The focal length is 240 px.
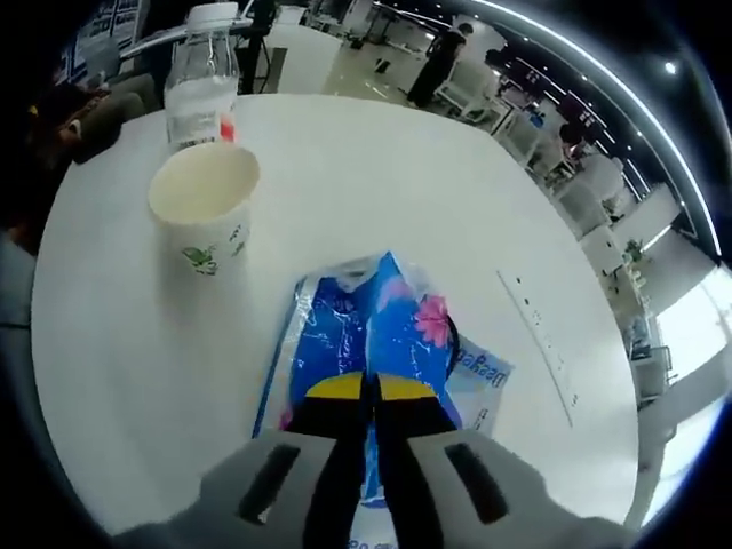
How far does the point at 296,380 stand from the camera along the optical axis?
0.132 meters

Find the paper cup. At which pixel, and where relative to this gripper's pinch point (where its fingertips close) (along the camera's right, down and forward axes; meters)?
[206,200], offset (-0.100, -0.093, -0.022)

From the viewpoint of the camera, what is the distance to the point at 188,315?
0.448 ft

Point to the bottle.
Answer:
[204, 69]

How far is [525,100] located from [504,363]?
11.434 feet

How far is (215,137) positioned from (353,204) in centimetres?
15.9

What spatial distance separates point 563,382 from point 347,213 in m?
0.380

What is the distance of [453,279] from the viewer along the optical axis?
0.822ft

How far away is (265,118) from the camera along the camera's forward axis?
0.937 feet

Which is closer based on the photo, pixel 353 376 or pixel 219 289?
pixel 353 376

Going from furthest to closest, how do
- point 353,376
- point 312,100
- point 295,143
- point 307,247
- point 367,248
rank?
1. point 312,100
2. point 295,143
3. point 367,248
4. point 307,247
5. point 353,376

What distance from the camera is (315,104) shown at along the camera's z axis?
0.355 meters

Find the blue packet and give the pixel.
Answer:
(372, 332)

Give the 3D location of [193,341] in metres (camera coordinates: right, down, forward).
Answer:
(-0.123, 0.050, 0.130)

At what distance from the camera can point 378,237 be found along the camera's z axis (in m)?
0.240

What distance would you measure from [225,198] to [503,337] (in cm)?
28.6

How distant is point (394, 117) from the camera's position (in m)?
0.437

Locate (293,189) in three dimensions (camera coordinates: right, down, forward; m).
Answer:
(-0.080, -0.083, 0.233)

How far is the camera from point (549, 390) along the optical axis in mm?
225

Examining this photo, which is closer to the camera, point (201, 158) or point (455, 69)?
point (201, 158)
